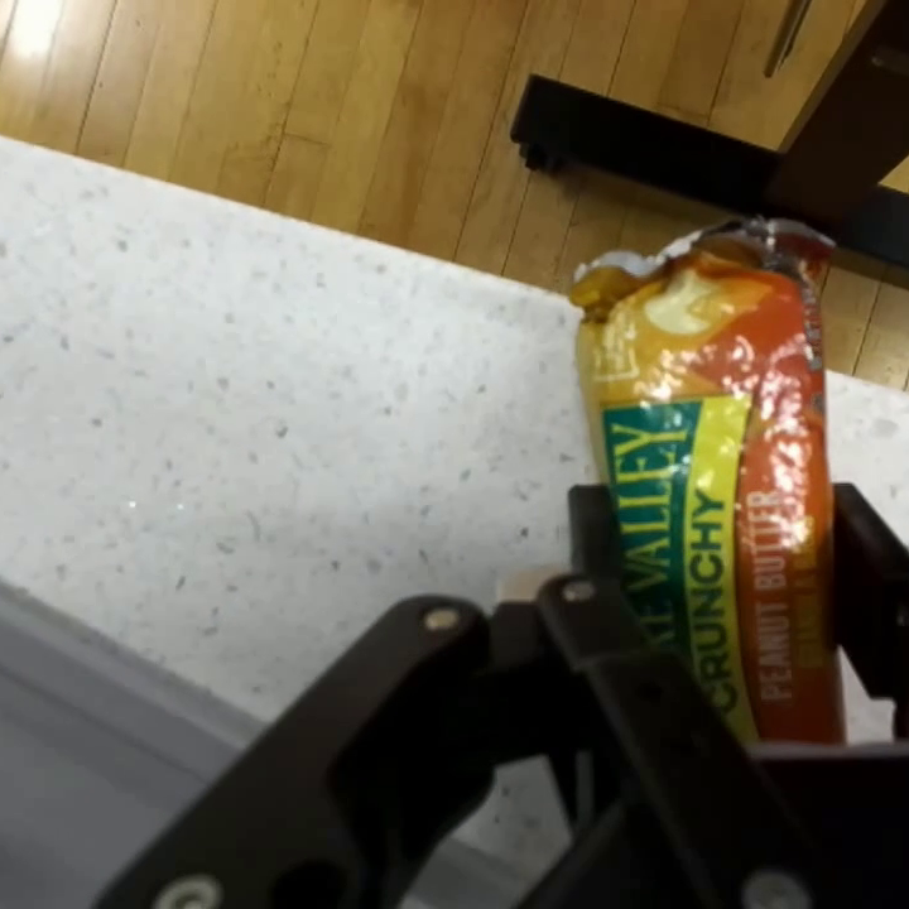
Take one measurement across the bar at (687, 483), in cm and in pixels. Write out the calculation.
Actual size ≈ 3.6 cm
Opposite edges: (606, 485), (830, 480)
Apparent size = √((830 − 606)² + (485 − 480)²) = 224 px
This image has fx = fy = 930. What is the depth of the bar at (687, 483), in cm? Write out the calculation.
Depth = focal length × actual size ÷ apparent size = 930 × 3.6 ÷ 224 = 14.9 cm
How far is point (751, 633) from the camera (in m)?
0.151
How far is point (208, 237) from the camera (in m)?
0.197
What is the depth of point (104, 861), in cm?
19.1
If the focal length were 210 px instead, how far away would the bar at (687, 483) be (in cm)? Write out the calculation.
Depth = focal length × actual size ÷ apparent size = 210 × 3.6 ÷ 224 = 3.4 cm
